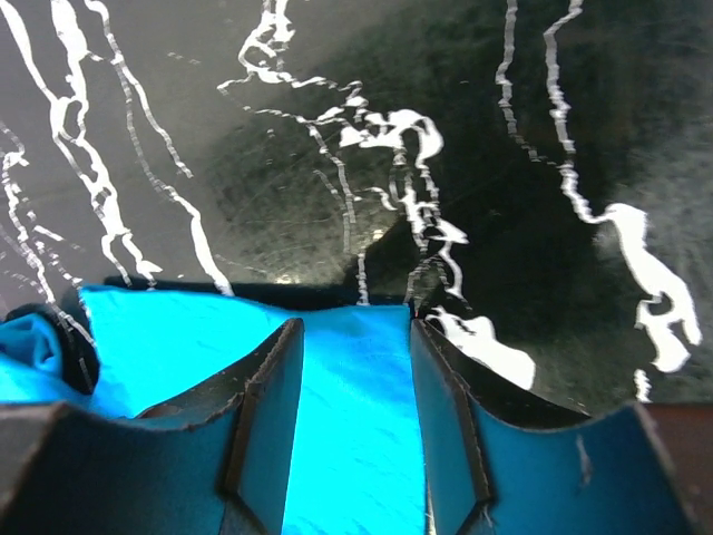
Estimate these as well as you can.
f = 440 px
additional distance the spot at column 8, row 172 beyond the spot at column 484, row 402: 13 centimeters.
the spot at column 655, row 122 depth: 11 centimeters.
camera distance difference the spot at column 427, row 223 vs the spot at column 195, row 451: 8 centimeters.
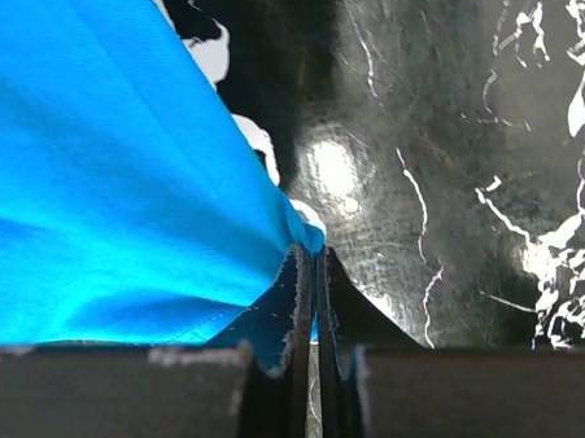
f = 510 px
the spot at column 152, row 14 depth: 15 centimeters.
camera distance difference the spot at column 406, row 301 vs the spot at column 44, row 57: 8 centimeters.
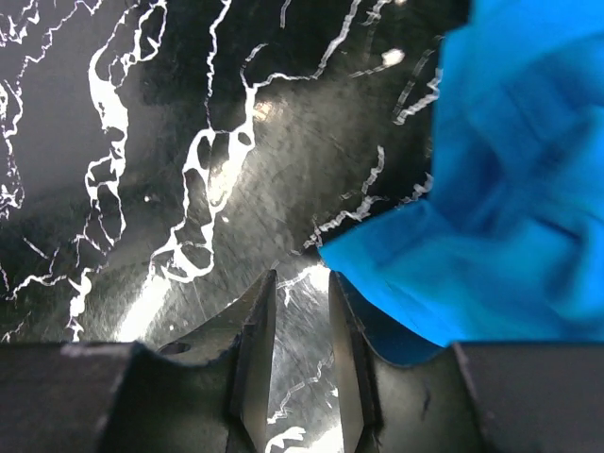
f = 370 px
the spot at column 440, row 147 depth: 14 centimeters.
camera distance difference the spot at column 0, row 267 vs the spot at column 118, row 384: 17 centimeters.
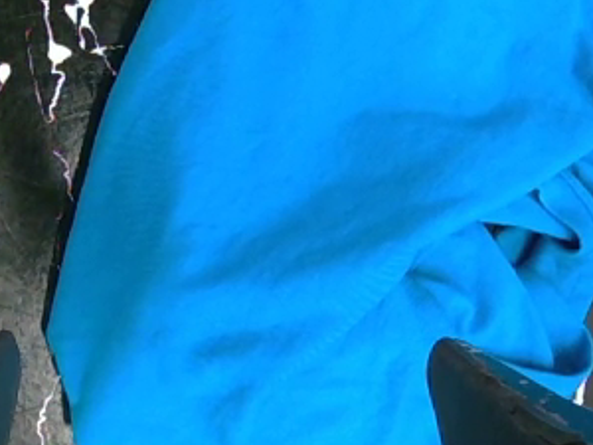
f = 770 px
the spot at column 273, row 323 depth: 26 centimeters.
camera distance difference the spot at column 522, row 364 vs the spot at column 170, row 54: 7 centimeters.
